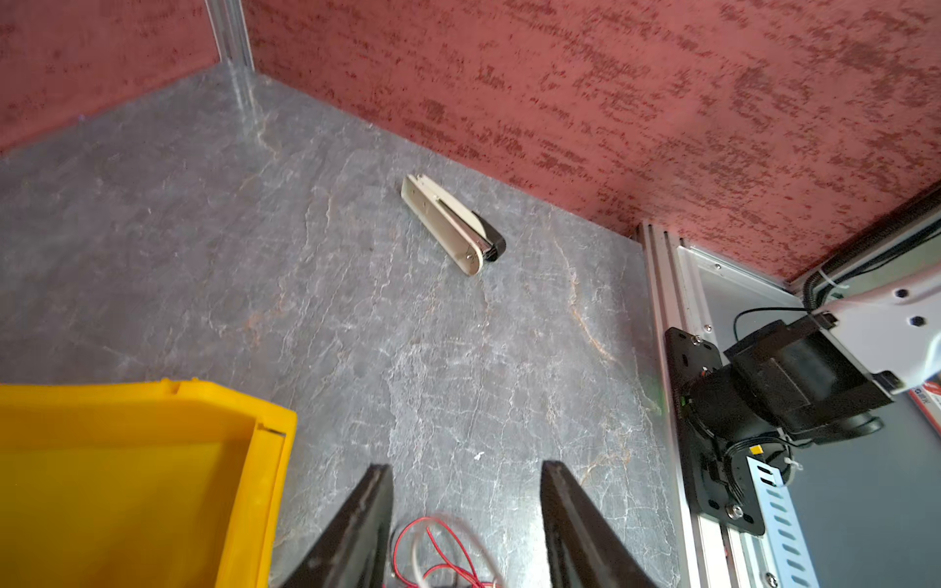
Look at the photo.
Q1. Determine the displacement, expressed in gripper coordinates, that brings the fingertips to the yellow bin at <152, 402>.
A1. Left: 16.8cm, down: 4.1cm, forward: 7.0cm.

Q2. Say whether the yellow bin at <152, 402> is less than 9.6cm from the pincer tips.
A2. Nope.

